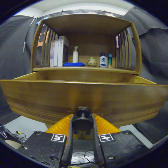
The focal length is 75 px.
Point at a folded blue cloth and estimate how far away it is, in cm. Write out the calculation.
Location: (74, 64)
Edges: (63, 64), (85, 64)
Apparent span = 85 − 63 = 22 px
Physical span ≈ 15.0 cm
Distance = focal length × physical span / apparent span = 75 × 15.0 / 22 = 51.1 cm
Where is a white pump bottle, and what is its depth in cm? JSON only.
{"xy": [75, 54], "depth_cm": 56.5}
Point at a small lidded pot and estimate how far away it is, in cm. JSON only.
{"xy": [92, 61], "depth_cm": 54.8}
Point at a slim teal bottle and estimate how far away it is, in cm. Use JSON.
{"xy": [110, 60], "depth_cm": 59.5}
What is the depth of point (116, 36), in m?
0.496
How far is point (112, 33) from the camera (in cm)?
46.7
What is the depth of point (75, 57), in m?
0.573
